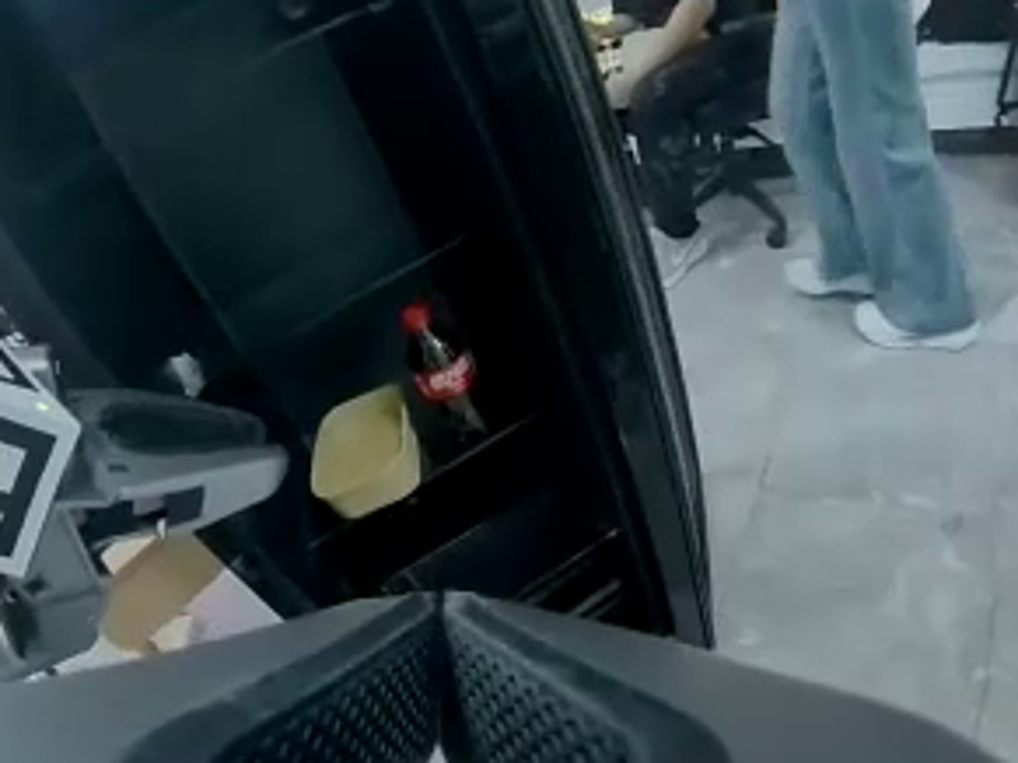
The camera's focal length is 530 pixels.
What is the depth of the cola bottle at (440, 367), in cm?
55.9
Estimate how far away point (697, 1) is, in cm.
121.6
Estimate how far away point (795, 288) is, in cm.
120.2
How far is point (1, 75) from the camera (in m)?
0.31
